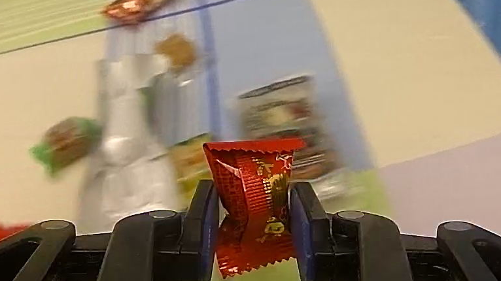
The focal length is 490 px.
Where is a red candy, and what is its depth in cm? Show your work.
Location: (249, 171)
Opposite edges: (252, 140), (267, 264)
Size in pixels = sqrt((267 - 252)**2 + (264 - 140)**2) = 125 px
Physical size ~ 3.7 cm
Depth = focal length * physical size / size in pixels = 490 * 3.7 / 125 = 14.5 cm
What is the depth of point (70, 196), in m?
0.238
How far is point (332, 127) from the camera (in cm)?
25.1
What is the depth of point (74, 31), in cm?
35.7
